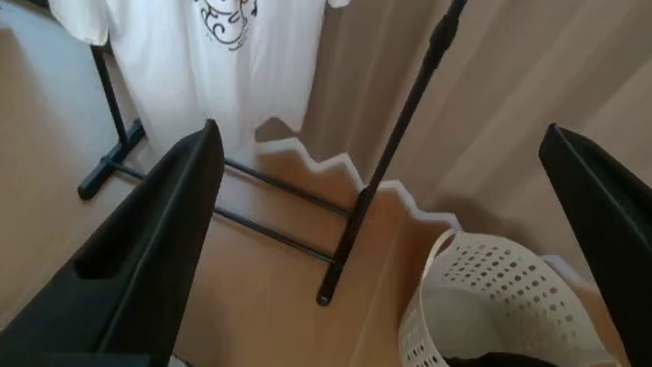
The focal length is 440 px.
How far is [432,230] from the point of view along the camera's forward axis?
146.3 cm

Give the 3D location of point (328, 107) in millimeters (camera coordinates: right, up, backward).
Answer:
(10, 217, -1234)

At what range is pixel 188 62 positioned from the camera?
0.81 m

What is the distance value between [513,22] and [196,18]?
599 mm

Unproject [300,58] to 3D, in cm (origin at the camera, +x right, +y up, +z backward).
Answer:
(-5.7, 28.3, -98.1)

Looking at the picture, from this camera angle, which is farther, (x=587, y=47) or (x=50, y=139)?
(x=50, y=139)

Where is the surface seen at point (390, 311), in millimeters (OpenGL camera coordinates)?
(194, -377, -1303)

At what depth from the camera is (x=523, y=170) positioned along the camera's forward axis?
1.14 metres

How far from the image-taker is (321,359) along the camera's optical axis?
1201 mm

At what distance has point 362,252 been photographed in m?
1.38

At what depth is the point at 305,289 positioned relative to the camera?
50.83 inches

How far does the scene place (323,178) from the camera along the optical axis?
149.1 cm

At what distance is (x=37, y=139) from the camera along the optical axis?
1.37 meters

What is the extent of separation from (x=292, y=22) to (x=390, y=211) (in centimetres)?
77.9

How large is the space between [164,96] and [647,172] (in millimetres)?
1072

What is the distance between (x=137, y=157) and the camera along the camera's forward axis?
1.40 m

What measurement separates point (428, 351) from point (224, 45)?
79.3 centimetres

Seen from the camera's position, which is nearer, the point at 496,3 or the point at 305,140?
the point at 496,3

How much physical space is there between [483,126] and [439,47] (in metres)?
0.48

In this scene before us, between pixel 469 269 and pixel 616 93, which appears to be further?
pixel 469 269

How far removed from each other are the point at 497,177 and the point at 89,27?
1025 mm
